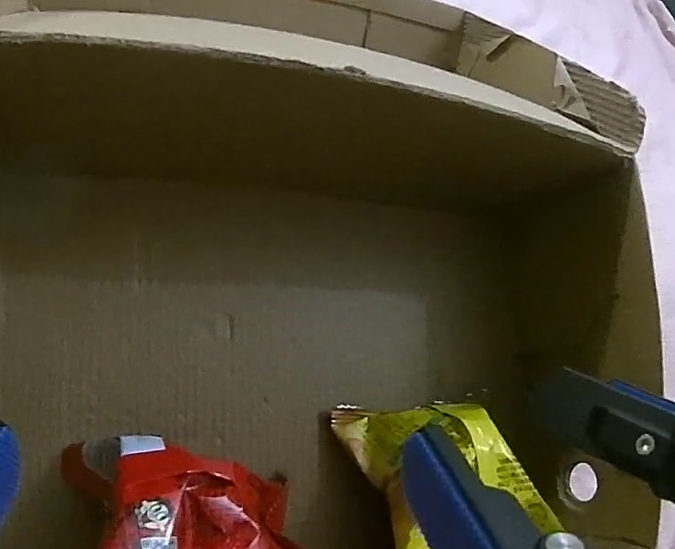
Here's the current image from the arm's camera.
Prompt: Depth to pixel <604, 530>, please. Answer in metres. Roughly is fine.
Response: about 0.23 metres

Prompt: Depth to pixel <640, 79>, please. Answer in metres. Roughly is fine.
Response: about 0.69 metres

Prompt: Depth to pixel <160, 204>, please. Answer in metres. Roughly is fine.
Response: about 0.24 metres

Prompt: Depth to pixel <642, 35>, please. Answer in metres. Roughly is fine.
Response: about 0.81 metres

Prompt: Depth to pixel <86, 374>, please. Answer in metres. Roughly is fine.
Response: about 0.21 metres

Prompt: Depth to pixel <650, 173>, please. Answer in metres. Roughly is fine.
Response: about 0.54 metres

